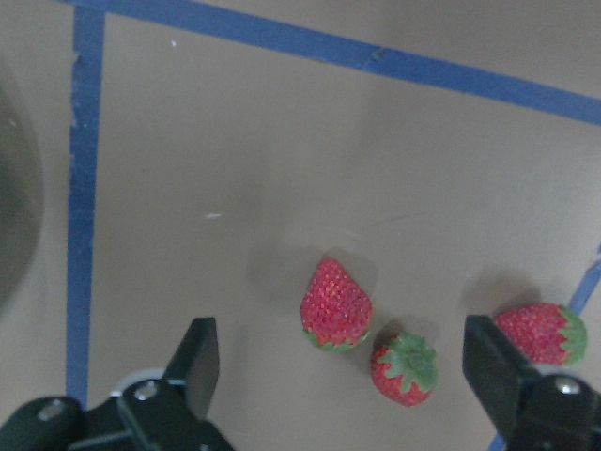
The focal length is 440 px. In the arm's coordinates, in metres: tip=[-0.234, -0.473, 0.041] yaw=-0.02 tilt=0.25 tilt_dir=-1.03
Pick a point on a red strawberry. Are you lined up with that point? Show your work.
Red strawberry: pixel (334, 307)
Spot straight below the gripper: (329, 295)
Gap right in the picture ≈ 0.002 m
Gap up in the picture ≈ -0.004 m
Picture right, in the arm's axes = (cos(yaw), sin(yaw)) = (cos(-0.02), sin(-0.02)) = (1.000, -0.020)
Picture up, in the arm's axes = (-sin(yaw), cos(yaw)) = (0.020, 1.000)
Move = gap right × picture right + gap up × picture up = 0.002 × (1.000, -0.020) + (-0.004) × (0.020, 1.000) = (0.002, -0.004) m
Target = tip + move = (-0.234, -0.473) + (0.002, -0.004) = (-0.232, -0.477) m
Length of the move = √(0.002² + (-0.004)²) = 0.004 m
Lined up (within 0.02 m)? 0.004 < 0.02, so yes
